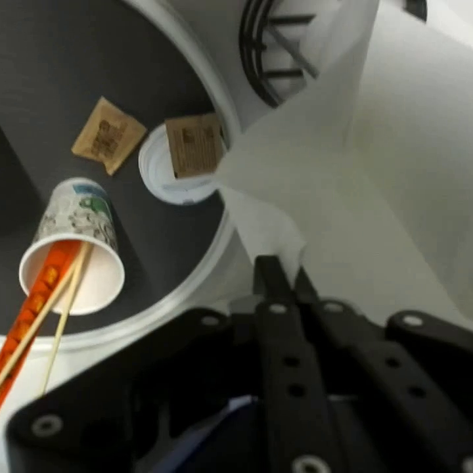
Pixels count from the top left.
The brown packets — how wide is it in reality? Report lengths in cm. Round it. 5 cm
